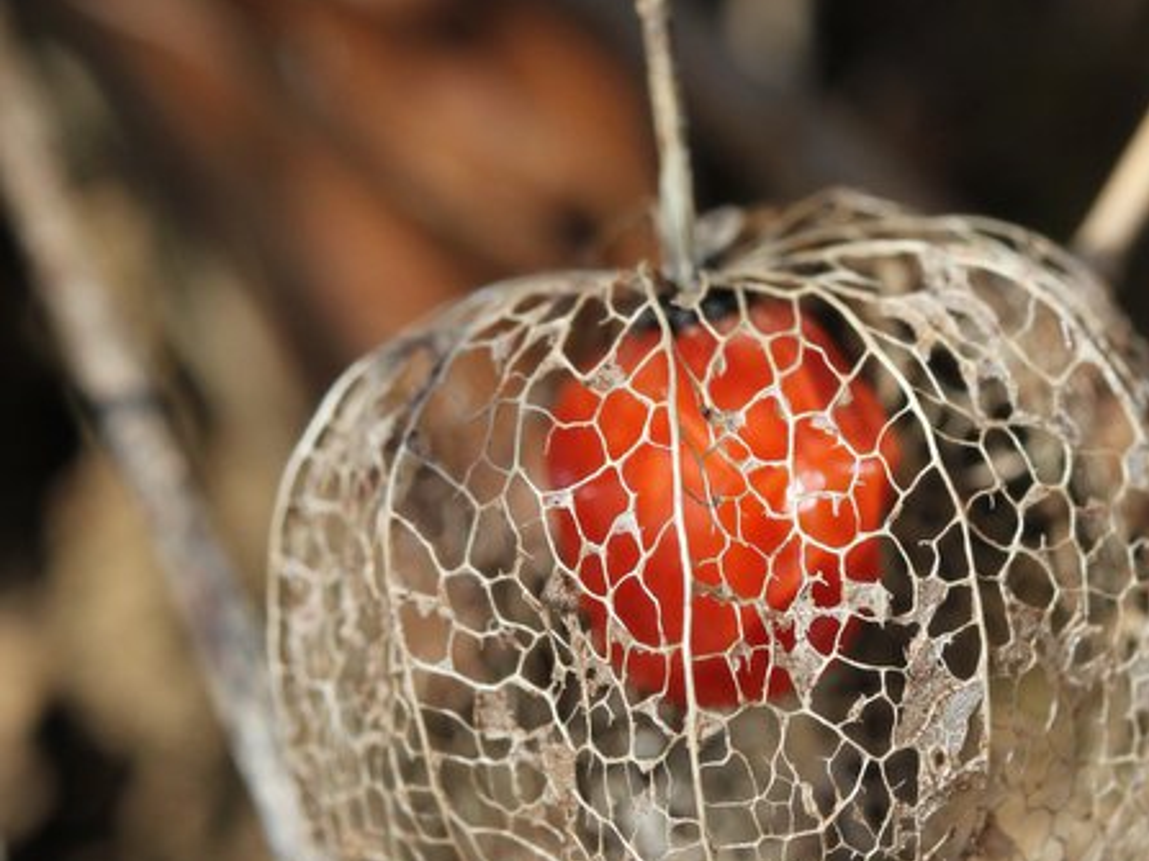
Q: open gripper how much for the red berry inside husk at x=721, y=499?
A: 14 millimetres
Q: Depth of the skeletal husk at x=787, y=821 from the viewer?
A. 131 millimetres B. 230 millimetres C. 74 millimetres
A: A
Q: Next, the distance between the skeletal husk at x=787, y=821 and the red berry inside husk at x=721, y=499.
A: 17 millimetres
